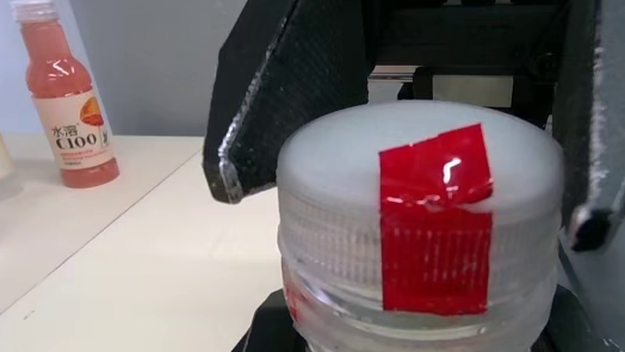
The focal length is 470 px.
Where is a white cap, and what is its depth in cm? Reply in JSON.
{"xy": [25, 10], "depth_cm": 46.3}
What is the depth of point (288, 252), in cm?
6.0
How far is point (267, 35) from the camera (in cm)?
6.4
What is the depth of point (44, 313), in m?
0.345
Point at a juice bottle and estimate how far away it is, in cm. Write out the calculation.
Position in the image: (60, 85)
Edge pixels: (34, 101), (90, 80)
Size in the image = √((90 - 34)² + (101 - 80)²) = 60 px
Actual size ≈ 6.0 cm
Depth = focal length × actual size / size in the image = 470 × 6.0 / 60 = 47.0 cm
